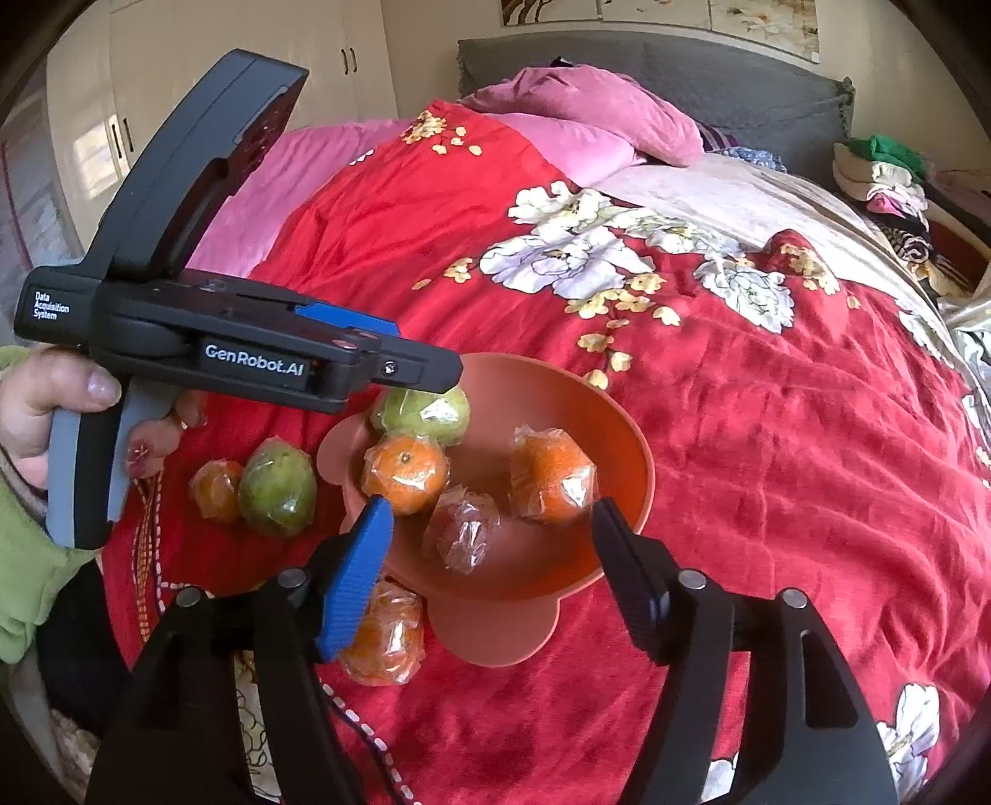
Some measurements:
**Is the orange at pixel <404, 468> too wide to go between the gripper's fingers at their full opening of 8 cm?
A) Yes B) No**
B)

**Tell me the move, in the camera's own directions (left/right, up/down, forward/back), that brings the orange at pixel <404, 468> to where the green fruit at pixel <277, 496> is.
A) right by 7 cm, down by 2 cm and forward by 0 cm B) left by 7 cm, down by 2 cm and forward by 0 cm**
B)

